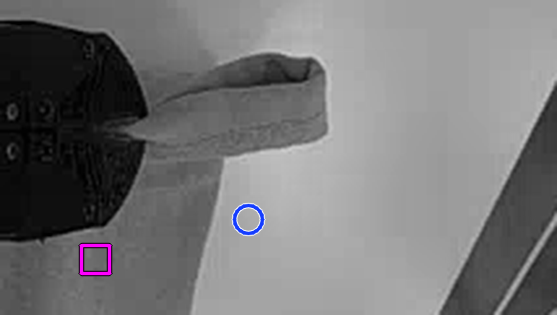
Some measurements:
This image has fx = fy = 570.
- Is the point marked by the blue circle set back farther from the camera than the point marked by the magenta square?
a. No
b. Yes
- b. Yes
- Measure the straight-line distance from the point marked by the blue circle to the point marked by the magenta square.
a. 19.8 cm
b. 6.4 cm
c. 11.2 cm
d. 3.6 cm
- c. 11.2 cm
